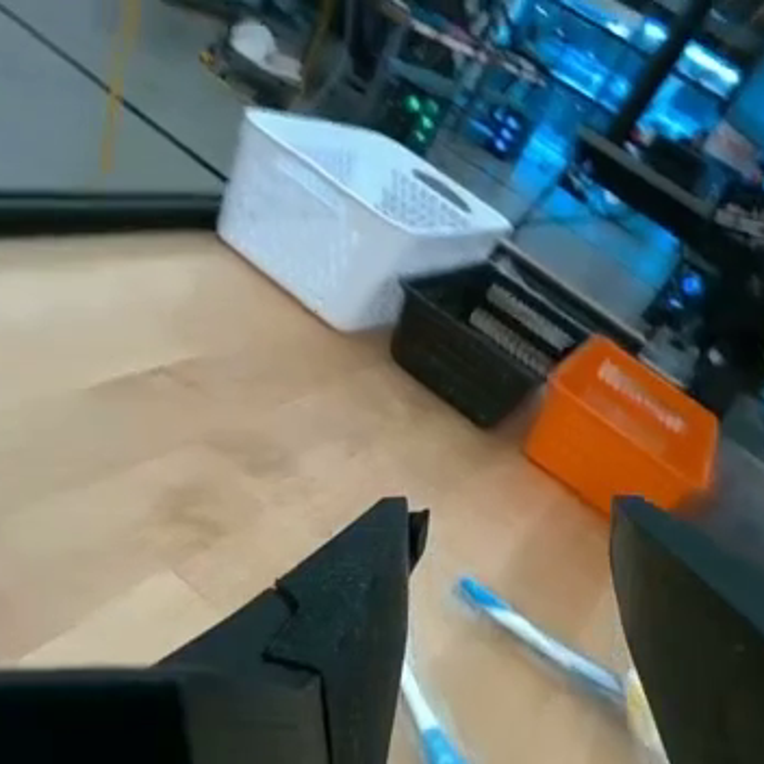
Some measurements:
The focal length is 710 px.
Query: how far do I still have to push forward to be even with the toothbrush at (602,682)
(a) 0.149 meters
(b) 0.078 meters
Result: a
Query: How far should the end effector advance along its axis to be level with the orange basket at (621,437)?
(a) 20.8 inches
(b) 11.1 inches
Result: b
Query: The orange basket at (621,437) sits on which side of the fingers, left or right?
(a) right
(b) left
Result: a
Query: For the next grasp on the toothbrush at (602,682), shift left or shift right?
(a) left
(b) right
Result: b
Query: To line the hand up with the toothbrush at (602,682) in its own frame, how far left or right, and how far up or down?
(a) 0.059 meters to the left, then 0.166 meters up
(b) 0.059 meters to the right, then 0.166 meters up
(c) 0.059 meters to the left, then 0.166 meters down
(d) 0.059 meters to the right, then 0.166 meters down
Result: d
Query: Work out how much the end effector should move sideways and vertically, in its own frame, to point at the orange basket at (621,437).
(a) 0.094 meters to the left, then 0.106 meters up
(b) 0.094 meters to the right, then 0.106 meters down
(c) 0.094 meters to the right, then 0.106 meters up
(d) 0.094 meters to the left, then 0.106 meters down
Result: b
